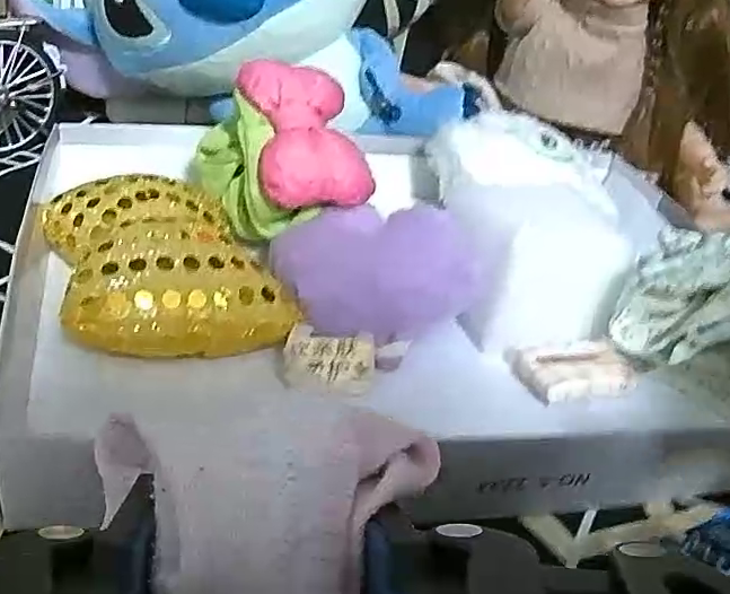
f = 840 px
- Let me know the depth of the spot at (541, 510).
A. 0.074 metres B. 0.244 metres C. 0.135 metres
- B.
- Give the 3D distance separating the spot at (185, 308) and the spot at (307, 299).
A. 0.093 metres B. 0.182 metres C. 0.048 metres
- C.
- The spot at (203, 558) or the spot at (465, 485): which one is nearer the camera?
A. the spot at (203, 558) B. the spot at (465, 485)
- A.
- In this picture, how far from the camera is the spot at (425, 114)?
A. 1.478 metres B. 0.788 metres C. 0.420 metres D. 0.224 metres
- C.
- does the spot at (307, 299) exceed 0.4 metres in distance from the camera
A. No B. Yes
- A.
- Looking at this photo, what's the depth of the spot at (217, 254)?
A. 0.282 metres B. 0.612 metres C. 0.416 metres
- A.
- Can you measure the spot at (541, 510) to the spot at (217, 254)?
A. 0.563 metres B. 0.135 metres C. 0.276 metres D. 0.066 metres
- B.
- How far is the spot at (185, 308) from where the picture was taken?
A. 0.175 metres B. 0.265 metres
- B.
